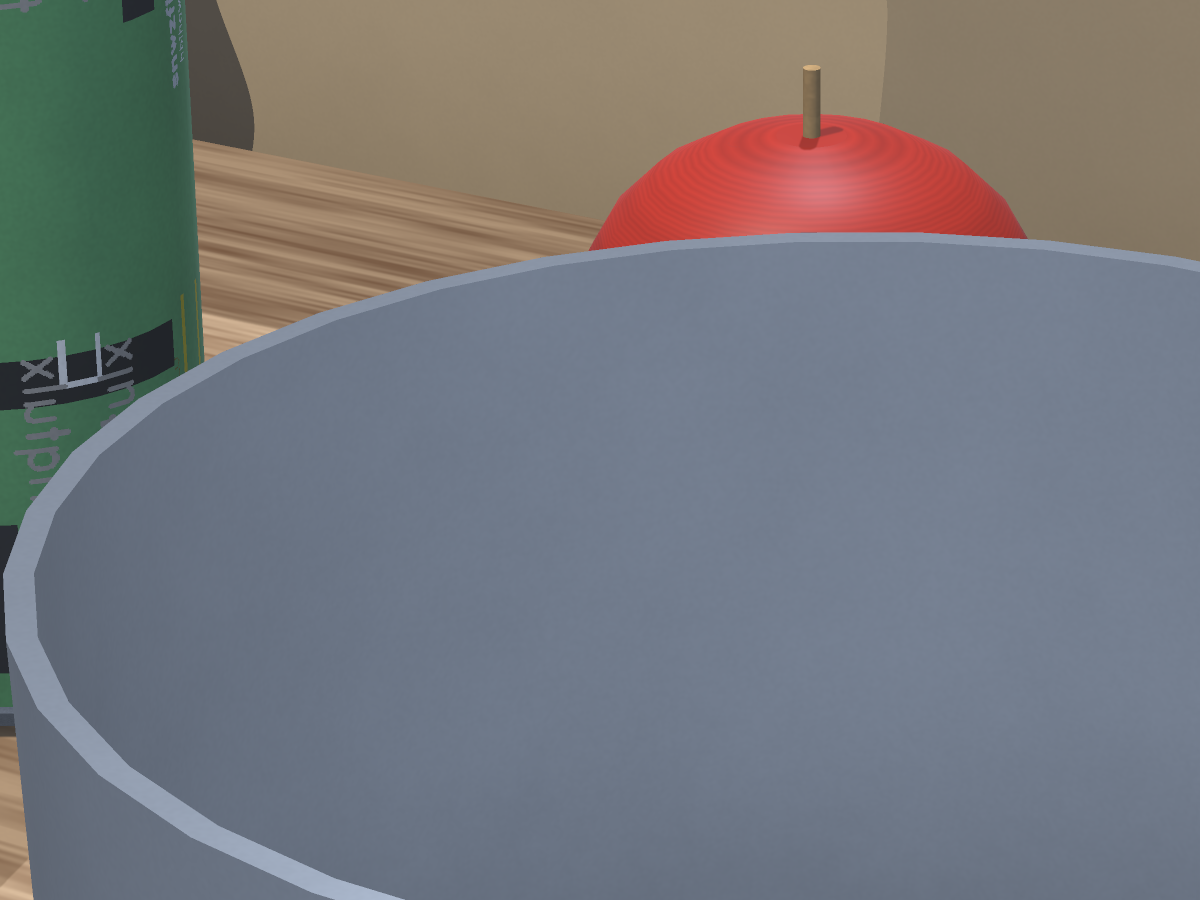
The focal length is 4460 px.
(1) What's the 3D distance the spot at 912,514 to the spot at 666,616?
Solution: 3.1cm.
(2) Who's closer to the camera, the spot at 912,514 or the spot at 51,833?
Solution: The spot at 51,833.
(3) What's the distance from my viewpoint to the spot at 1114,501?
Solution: 51.7cm.
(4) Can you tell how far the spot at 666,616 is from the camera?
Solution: 52.8cm.
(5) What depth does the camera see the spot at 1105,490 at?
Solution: 51.7cm.
